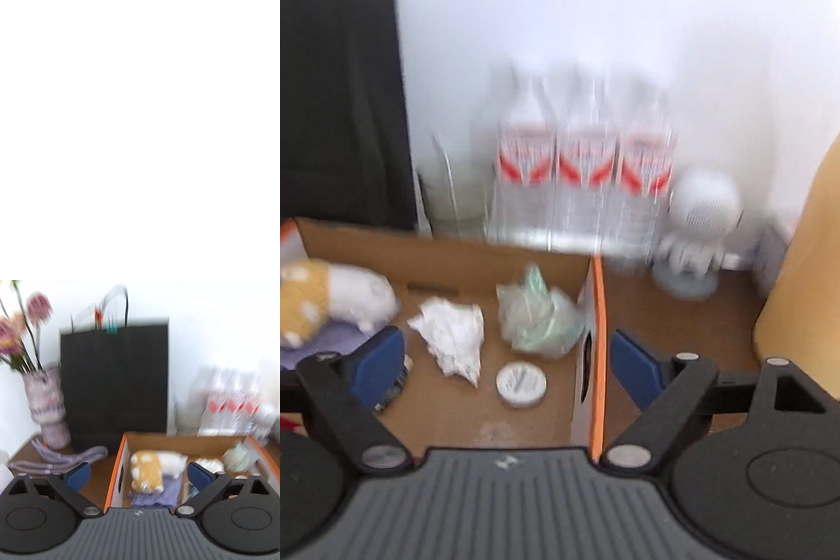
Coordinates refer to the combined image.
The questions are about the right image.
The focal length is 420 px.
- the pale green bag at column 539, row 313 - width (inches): 3
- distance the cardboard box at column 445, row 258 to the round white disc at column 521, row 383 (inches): 6
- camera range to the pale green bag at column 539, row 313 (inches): 13
